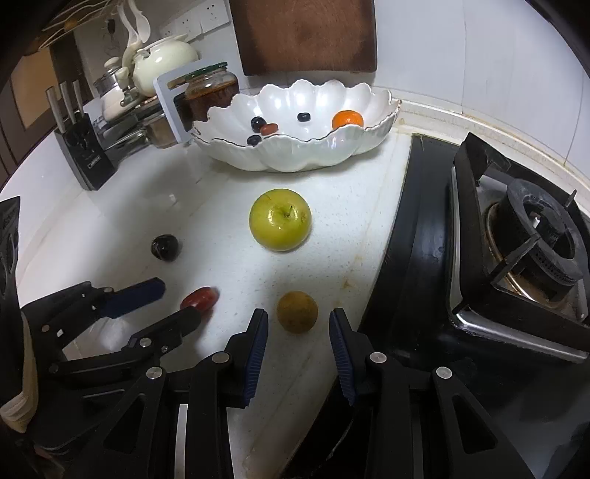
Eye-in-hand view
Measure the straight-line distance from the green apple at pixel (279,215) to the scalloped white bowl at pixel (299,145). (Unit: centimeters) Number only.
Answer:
7.3
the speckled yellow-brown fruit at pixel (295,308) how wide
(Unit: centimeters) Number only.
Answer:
2.6
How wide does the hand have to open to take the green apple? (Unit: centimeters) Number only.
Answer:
4.6
